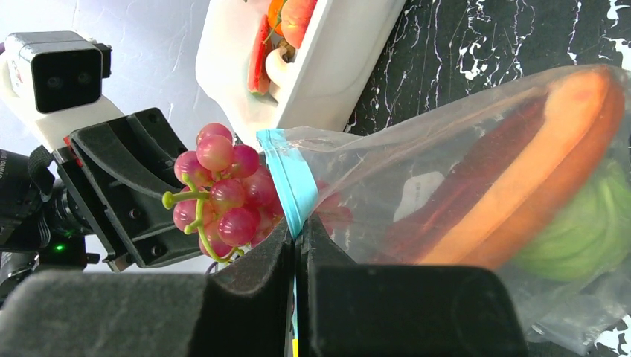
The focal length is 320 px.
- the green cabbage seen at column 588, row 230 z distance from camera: 10 inches
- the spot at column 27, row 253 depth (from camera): 11 inches
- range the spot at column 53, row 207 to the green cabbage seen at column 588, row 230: 17 inches
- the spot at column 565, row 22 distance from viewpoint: 12 inches
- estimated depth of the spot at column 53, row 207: 10 inches
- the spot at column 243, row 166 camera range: 7 inches
